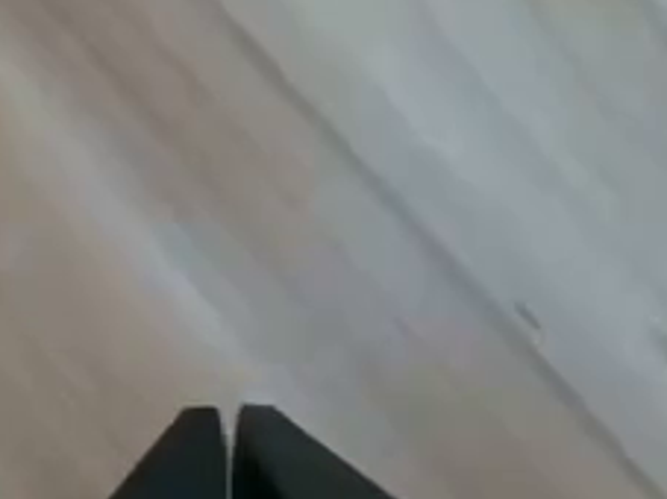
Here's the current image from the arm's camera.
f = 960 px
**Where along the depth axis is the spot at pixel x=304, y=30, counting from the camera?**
Maybe 6.1in.

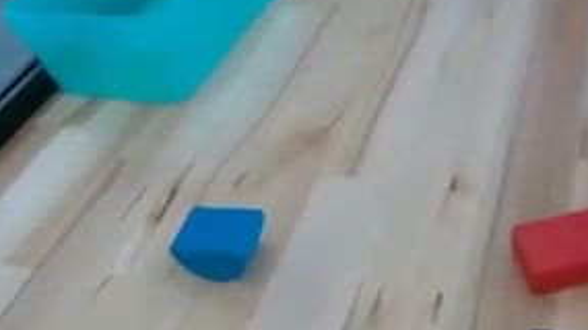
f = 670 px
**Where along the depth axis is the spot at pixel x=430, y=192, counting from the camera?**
Maybe 13.4in.

